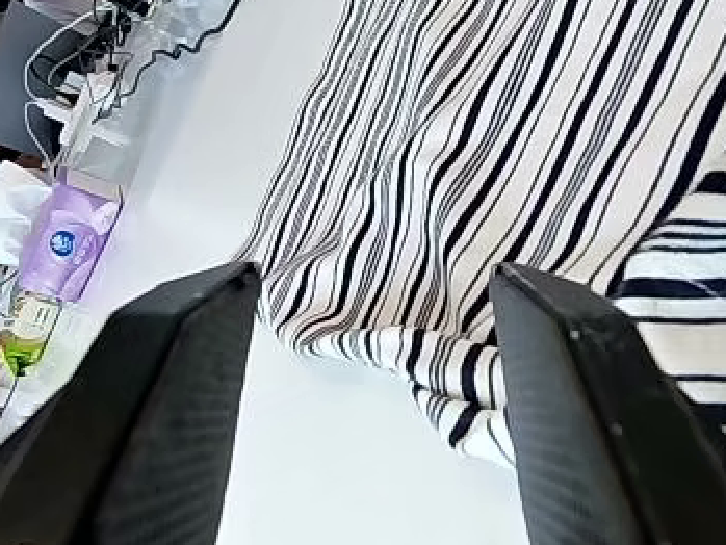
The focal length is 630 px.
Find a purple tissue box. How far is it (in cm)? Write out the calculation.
Location: (71, 227)
Endpoints: (41, 294), (94, 179)
Size in the image = √((94 - 41)² + (294 - 179)²) = 127 px
Physical size ≈ 13.6 cm
Depth = focal length · physical size / size in the image = 630 · 13.6 / 127 = 67.5 cm
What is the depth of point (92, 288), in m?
0.69
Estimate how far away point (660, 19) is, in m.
0.17
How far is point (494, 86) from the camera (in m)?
0.22
